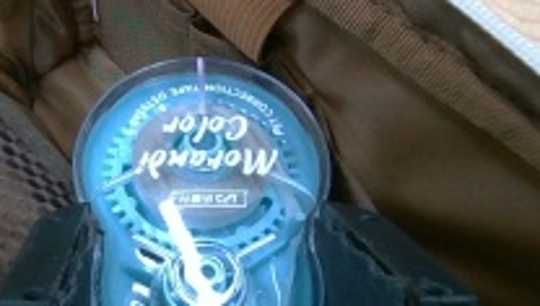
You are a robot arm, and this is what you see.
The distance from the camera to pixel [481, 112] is 10 cm.
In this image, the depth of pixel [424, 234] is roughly 12 cm.
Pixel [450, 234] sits 12 cm from the camera.
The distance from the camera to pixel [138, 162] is 9 cm.
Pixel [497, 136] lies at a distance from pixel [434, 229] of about 3 cm.
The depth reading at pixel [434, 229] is 13 cm.
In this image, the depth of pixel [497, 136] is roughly 10 cm.
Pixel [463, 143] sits 11 cm from the camera.
